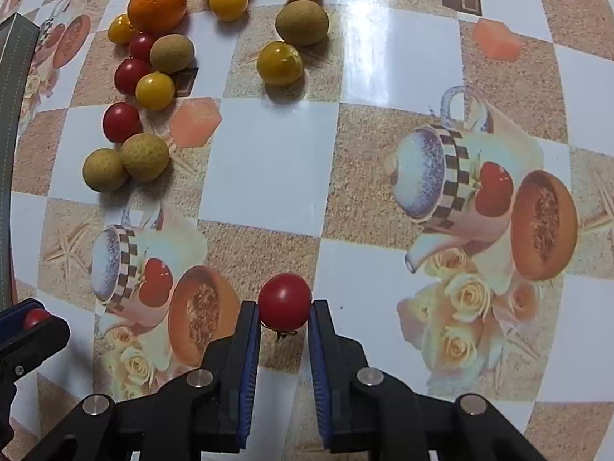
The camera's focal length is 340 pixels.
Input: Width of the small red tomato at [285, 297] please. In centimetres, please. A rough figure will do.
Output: 2
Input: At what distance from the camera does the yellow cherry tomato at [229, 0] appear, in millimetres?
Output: 161
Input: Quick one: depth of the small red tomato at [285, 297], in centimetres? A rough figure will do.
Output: 11
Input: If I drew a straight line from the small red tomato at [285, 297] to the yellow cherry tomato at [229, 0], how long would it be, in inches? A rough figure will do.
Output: 6
